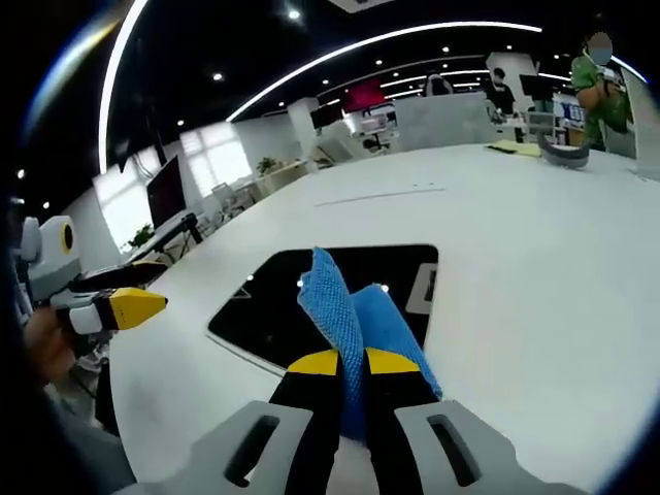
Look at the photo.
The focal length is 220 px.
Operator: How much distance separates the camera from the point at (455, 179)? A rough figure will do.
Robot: ~38 cm
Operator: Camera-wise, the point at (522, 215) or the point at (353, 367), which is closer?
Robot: the point at (353, 367)
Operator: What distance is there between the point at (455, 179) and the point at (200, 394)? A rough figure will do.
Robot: ~51 cm
